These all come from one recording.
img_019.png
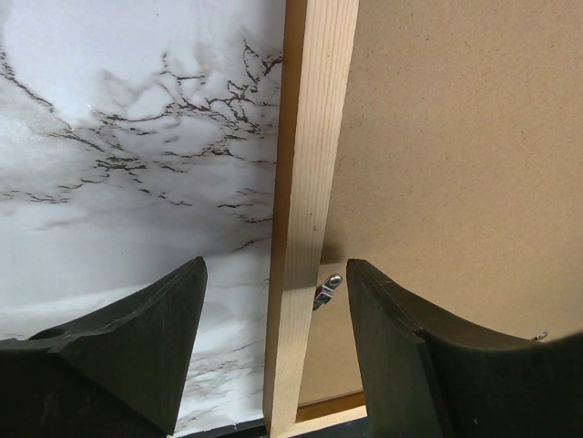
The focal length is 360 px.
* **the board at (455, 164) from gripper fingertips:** 0.092 m
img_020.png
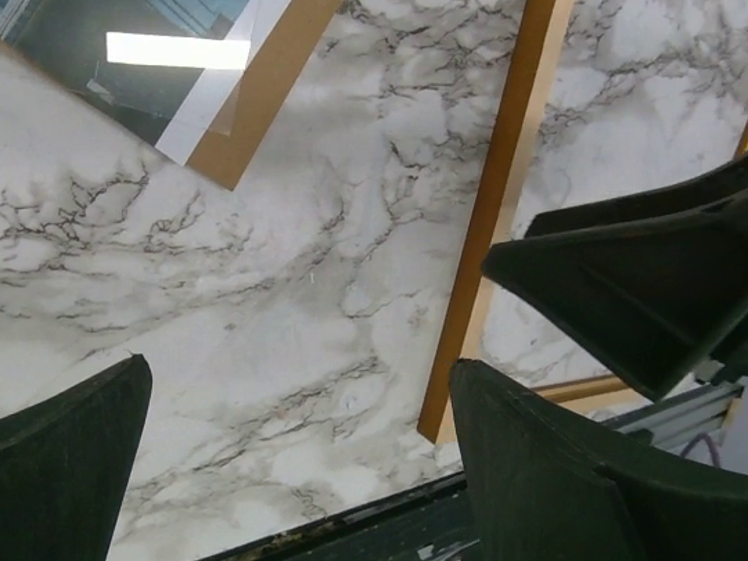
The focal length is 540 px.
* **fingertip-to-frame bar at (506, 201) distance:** 0.221 m
